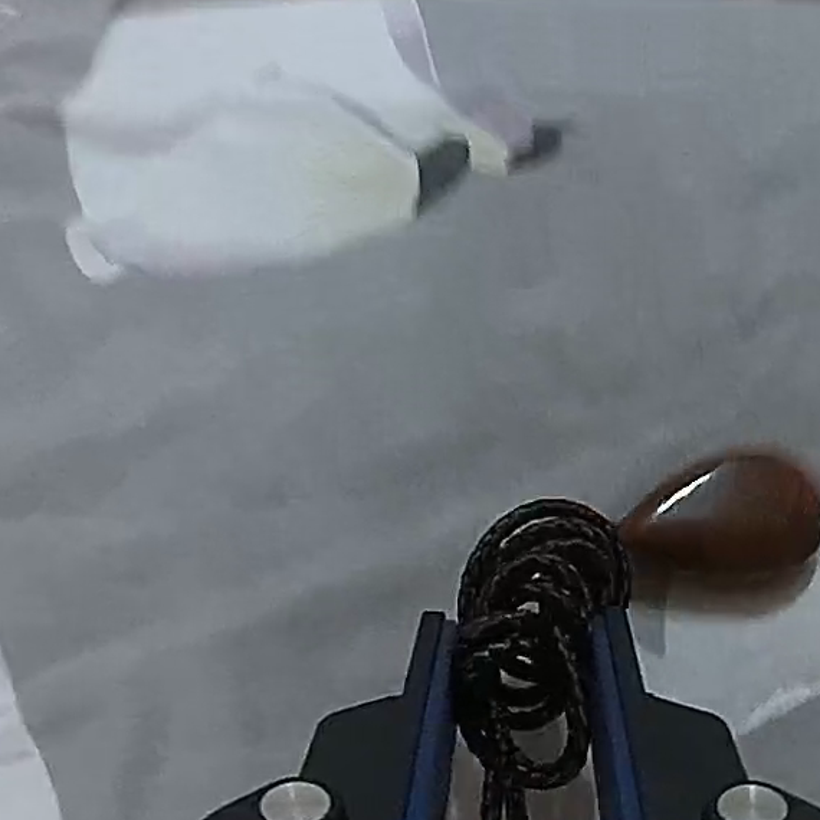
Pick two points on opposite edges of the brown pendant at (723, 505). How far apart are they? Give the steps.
Real size ≈ 2.2 cm
Edge pixels: (723, 453), (723, 580)
Size in the image = 580 - 453 = 127 px
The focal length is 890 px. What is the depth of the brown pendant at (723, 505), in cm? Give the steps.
Distance from the camera = focal length × real size / size in the image = 890 × 2.2 / 127 = 15.4 cm
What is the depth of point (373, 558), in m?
0.147
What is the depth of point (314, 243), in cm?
17.0
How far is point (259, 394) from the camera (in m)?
0.157
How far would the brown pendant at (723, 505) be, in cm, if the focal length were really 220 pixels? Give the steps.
Distance from the camera = focal length × real size / size in the image = 220 × 2.2 / 127 = 3.8 cm
